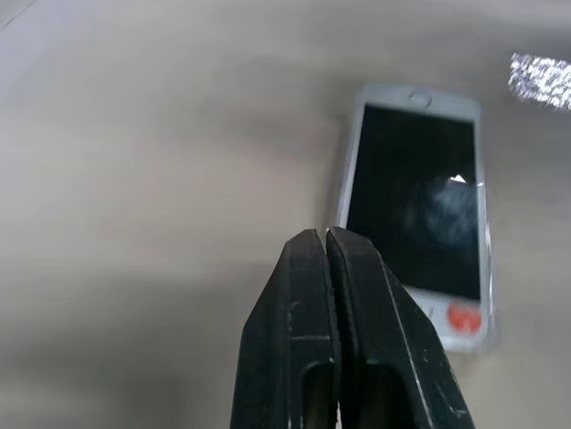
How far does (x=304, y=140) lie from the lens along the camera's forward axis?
189 mm

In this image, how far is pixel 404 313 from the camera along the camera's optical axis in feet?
0.21

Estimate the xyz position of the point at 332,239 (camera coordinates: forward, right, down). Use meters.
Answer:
(0.081, 0.010, 0.005)

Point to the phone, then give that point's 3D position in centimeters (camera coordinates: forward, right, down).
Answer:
(416, 211), at (15.8, 5.3, -0.1)

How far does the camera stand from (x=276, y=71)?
0.22m

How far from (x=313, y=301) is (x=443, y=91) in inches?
7.00

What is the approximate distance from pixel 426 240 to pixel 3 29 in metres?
0.24

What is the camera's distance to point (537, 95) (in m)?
0.21

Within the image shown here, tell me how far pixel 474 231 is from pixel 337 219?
5.4 centimetres

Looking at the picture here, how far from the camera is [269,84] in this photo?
212 millimetres

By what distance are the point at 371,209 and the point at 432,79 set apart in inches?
4.05

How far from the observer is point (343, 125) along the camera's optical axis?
195 mm

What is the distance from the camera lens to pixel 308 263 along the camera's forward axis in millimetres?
74

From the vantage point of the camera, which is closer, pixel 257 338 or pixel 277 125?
pixel 257 338

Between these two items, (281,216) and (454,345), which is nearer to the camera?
(454,345)

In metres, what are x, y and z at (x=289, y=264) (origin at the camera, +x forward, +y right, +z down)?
(0.074, 0.001, 0.010)

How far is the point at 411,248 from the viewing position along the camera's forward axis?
0.15 metres

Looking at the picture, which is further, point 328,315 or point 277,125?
point 277,125
